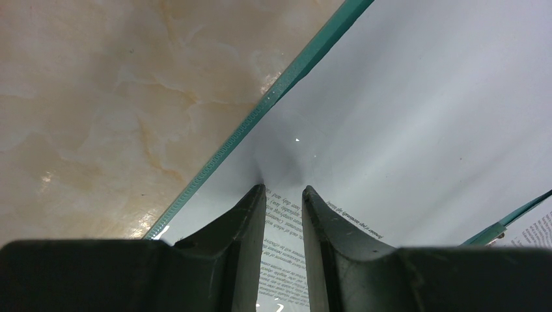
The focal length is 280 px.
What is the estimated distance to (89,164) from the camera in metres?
0.12

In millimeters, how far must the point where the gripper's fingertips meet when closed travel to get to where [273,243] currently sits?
48

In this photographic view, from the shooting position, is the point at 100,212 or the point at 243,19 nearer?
the point at 243,19

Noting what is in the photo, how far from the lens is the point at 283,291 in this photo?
213 mm

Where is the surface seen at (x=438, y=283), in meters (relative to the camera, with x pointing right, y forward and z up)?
(0.017, 0.030, -0.014)

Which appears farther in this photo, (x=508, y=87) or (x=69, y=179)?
(x=508, y=87)

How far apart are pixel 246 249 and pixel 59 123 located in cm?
8.6

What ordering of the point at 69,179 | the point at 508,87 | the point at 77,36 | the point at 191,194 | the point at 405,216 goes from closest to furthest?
1. the point at 77,36
2. the point at 69,179
3. the point at 191,194
4. the point at 508,87
5. the point at 405,216

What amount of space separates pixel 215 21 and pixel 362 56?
0.07 meters

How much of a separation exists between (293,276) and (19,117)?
18.1 centimetres

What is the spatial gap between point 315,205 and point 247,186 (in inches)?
1.93

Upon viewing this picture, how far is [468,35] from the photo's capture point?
5.41 inches

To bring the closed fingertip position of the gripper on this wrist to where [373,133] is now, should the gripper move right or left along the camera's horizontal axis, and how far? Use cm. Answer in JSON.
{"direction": "right", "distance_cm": 5.1}

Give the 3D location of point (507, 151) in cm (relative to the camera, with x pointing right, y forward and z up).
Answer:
(16.4, 20.1, 0.3)

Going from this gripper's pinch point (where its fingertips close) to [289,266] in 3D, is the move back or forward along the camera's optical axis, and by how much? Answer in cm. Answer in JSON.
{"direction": "forward", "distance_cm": 4.9}

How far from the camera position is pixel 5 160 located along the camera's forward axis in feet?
0.35

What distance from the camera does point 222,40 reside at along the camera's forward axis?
0.348ft

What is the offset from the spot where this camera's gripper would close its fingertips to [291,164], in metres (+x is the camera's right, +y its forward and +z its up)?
(0.006, -0.001, 0.015)

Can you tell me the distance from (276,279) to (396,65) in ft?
0.53

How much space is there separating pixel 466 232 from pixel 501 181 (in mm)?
57

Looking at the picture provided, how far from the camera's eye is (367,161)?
0.538ft

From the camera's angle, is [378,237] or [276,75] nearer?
[276,75]

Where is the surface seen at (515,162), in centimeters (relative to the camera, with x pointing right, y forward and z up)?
(17.9, 21.2, -0.5)

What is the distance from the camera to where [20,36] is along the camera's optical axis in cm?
8.8

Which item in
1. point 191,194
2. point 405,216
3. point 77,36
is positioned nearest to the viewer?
point 77,36

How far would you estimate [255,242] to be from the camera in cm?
10.8

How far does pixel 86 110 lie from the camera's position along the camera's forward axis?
0.344ft
